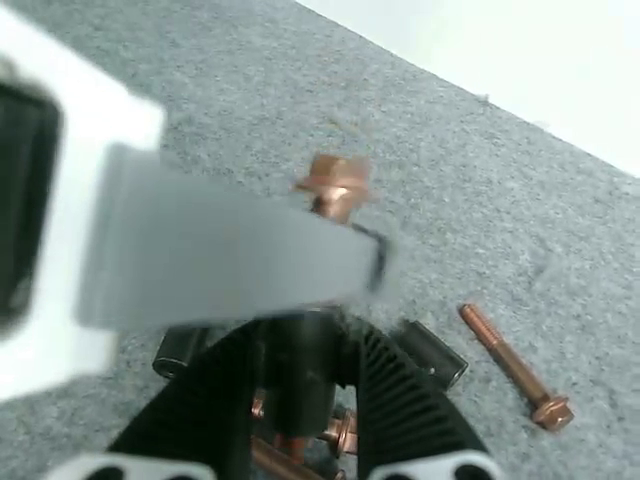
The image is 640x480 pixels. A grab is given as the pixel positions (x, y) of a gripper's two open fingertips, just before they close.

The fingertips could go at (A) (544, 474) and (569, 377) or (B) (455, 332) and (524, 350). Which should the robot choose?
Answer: A

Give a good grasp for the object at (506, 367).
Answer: [[481, 371], [532, 357]]

